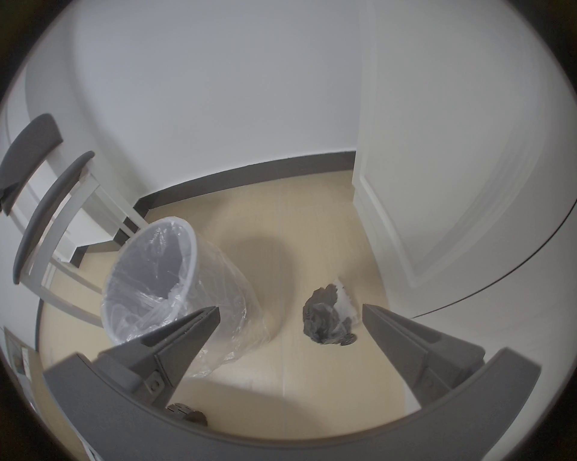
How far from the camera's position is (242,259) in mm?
455

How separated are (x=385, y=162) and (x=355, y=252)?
250mm

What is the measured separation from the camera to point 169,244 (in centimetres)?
23.9

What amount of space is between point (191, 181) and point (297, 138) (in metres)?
0.515

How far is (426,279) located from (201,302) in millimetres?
301

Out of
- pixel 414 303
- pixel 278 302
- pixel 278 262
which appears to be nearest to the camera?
pixel 414 303

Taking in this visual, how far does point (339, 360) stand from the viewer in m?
0.264

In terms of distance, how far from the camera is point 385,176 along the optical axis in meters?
0.258

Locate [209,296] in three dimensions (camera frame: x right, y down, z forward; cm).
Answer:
(-9.9, 8.2, 17.1)

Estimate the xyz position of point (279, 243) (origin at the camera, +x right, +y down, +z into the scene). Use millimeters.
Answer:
(-28, 36, 470)

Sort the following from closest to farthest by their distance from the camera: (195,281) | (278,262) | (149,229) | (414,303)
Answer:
(195,281)
(414,303)
(149,229)
(278,262)

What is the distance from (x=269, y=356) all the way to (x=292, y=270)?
221mm

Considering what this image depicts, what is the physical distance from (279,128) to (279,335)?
63.8cm

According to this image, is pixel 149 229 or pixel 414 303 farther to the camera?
pixel 149 229

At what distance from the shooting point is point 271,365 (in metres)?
0.274

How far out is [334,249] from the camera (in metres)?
0.430

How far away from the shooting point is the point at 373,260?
389mm

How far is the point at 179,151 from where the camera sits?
51.9 centimetres

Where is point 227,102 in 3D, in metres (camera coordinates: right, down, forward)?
(-0.207, -0.432, 0.404)

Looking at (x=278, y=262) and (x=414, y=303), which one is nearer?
(x=414, y=303)

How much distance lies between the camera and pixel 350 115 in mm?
454

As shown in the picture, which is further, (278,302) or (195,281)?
(278,302)

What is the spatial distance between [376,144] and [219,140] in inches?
21.14
